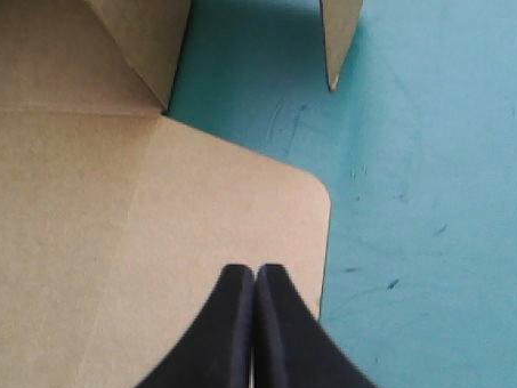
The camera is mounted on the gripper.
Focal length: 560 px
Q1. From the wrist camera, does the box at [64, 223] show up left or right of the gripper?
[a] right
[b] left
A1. b

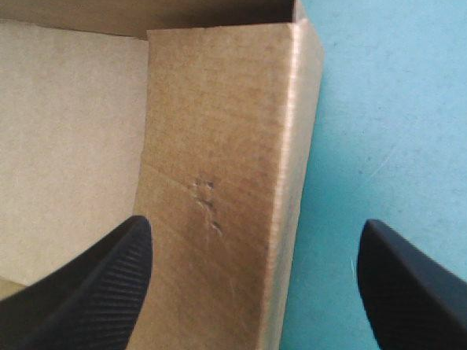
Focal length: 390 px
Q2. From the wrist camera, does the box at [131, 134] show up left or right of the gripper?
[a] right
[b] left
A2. b

